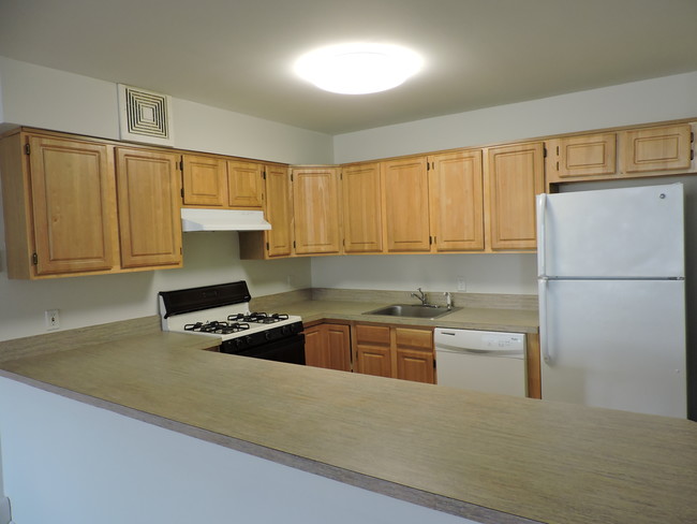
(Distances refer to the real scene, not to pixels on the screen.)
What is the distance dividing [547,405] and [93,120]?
2.75 meters

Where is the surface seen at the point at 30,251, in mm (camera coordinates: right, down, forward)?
(-1622, -52, 2434)

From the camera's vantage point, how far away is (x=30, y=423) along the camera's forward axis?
96.2 inches

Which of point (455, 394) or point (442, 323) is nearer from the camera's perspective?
point (455, 394)

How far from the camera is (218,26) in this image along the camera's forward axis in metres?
2.12

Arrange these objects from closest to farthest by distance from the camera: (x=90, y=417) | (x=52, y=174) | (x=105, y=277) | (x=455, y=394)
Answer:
(x=455, y=394) → (x=90, y=417) → (x=52, y=174) → (x=105, y=277)

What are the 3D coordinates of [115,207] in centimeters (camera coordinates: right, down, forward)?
(-137, -32, 281)

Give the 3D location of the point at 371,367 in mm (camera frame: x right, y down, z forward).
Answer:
(181, 831, 3754)

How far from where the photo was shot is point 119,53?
2398 millimetres

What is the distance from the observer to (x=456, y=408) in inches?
64.4

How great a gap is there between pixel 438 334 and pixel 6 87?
291 centimetres

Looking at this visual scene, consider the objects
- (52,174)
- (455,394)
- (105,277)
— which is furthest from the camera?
(105,277)

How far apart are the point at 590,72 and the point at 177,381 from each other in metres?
2.97

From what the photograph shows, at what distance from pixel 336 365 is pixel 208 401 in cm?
217

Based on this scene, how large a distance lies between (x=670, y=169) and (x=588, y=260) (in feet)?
2.70

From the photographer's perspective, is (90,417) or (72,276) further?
(72,276)

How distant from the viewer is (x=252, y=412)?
1672 millimetres

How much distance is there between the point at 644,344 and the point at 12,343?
3.51 m

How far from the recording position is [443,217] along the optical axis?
12.1ft

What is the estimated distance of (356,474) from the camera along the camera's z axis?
1.21m

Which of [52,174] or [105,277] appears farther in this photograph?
[105,277]

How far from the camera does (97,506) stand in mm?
2121

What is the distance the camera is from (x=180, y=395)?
1.90 metres
